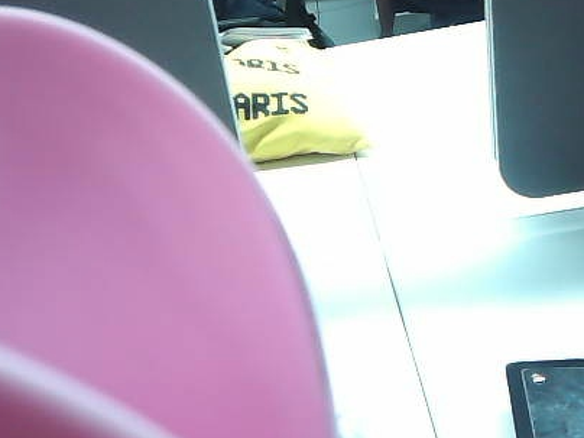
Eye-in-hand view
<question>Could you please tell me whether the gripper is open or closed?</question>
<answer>Can't tell from this view</answer>
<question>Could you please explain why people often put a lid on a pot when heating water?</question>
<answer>A lid keeps heat and steam in, so the water boils faster.</answer>
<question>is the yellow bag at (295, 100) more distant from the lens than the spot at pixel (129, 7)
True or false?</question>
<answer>True.</answer>
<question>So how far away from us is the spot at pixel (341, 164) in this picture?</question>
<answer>Around 72.7 cm.</answer>
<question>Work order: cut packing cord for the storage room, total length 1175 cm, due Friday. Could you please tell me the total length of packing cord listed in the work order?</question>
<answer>1175 cm</answer>
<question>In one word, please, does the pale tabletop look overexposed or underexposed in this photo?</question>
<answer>Overexposed</answer>
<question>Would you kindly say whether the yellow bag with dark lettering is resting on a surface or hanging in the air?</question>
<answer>The yellow bag is resting on a white surface.</answer>
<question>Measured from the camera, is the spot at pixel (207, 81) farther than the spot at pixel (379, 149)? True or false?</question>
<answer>False.</answer>
